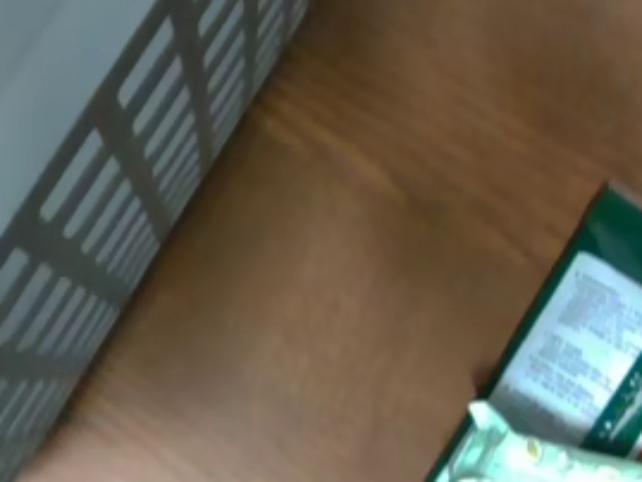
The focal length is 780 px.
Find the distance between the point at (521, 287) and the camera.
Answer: About 0.408m.
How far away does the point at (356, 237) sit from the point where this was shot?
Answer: About 0.411m.
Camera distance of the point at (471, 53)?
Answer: About 0.438m.
